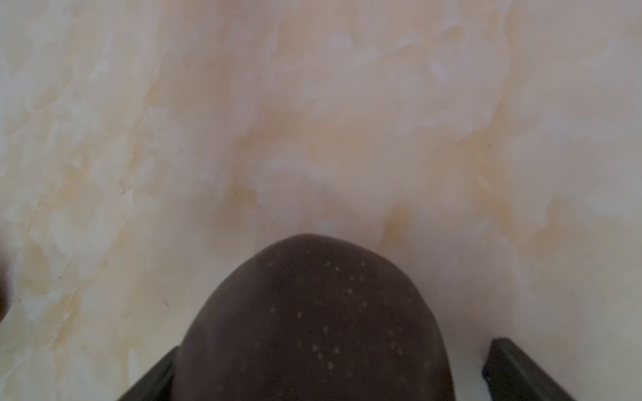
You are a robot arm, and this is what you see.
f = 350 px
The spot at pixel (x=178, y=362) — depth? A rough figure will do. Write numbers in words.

eight centimetres

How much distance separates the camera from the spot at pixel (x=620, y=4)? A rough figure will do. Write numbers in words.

eight centimetres

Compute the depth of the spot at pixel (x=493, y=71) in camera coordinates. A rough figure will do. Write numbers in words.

ten centimetres

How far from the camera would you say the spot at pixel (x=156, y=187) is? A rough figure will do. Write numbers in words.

fifteen centimetres

